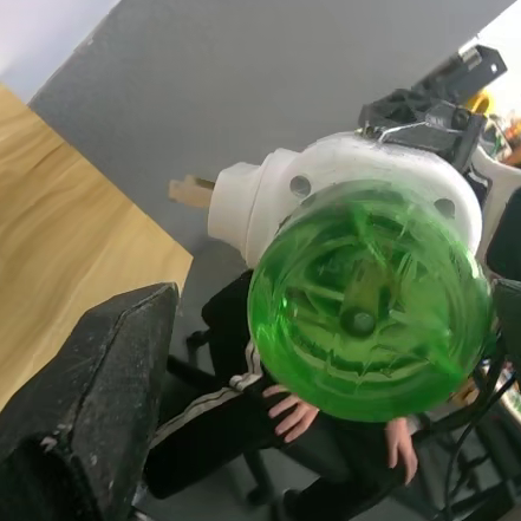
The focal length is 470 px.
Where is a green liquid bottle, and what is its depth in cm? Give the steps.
Pixel: (370, 304)
Endpoints: (284, 224), (452, 391)
Size in pixels = √((452 − 284)² + (391 − 224)²) = 237 px
Real size ≈ 5.0 cm
Distance from the camera = focal length × real size ÷ size in pixels = 470 × 5.0 ÷ 237 = 9.9 cm
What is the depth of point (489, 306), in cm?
9.8
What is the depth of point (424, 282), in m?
0.096
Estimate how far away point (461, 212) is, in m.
0.119
